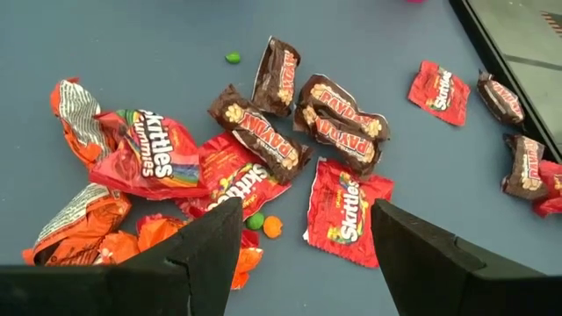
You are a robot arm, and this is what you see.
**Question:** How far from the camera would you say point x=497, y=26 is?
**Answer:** 238.2cm

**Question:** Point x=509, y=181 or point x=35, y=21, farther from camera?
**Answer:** point x=509, y=181

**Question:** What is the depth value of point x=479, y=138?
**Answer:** 34.0cm

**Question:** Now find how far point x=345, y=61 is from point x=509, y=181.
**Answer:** 22.4cm

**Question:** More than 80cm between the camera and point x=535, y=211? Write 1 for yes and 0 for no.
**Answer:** 0

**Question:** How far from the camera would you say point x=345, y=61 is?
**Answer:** 34.1cm

